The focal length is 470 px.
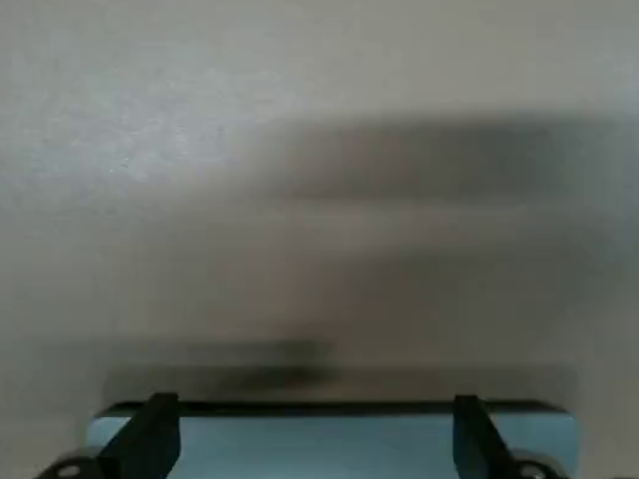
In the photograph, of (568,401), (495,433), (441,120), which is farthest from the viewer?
(568,401)

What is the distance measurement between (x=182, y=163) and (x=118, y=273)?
55 millimetres

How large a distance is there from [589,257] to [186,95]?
180 mm

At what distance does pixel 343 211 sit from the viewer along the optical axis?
0.636 ft

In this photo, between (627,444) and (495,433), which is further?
(627,444)

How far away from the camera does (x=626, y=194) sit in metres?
0.189

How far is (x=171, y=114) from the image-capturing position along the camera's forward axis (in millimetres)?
189

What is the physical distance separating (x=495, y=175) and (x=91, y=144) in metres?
0.163

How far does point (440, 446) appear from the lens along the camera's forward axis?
0.659 feet

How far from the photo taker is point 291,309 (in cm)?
20.3

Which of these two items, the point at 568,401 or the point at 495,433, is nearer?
the point at 495,433

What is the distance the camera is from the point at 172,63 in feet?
0.610

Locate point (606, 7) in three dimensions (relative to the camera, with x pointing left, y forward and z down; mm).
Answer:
(-111, 177, -90)

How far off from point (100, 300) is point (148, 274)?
0.024 m

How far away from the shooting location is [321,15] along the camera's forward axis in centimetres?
18.1

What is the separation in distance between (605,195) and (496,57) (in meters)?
0.073

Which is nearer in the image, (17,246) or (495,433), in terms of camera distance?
(495,433)

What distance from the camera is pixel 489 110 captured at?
0.185 meters

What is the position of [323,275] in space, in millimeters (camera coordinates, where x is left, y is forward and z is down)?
(-2, 199, 15)

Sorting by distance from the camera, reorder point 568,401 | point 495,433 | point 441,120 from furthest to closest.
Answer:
point 568,401 → point 441,120 → point 495,433

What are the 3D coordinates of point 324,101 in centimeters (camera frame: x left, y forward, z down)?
(-0.2, 18.6, -5.4)

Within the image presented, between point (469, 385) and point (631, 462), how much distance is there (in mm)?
89

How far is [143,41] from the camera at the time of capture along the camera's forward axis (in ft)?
0.606
